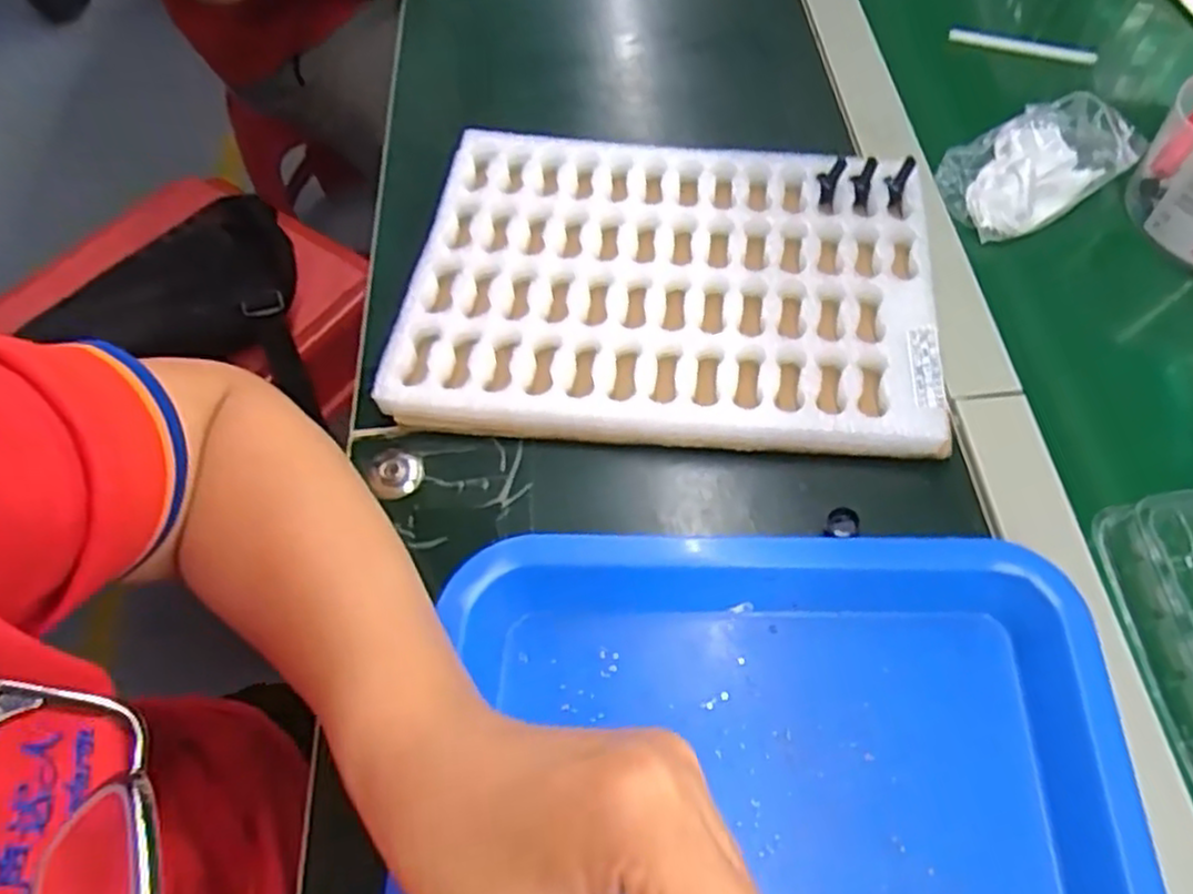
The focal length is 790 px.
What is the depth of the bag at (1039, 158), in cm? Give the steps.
Edge pixels: (951, 214), (1123, 117)
Physical size: about 12.5 cm
Size in the image = sqrt((1123 - 951)^2 + (214 - 117)^2) = 197 px
Distance from the camera = focal length * physical size / size in the image = 790 * 12.5 / 197 = 50.1 cm
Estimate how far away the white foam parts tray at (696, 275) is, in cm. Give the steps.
Edge pixels: (377, 362), (947, 402)
Physical size: about 31.3 cm
Size in the image = sqrt((947 - 377)^2 + (402 - 362)^2) = 571 px
Distance from the camera = focal length * physical size / size in the image = 790 * 31.3 / 571 = 43.3 cm
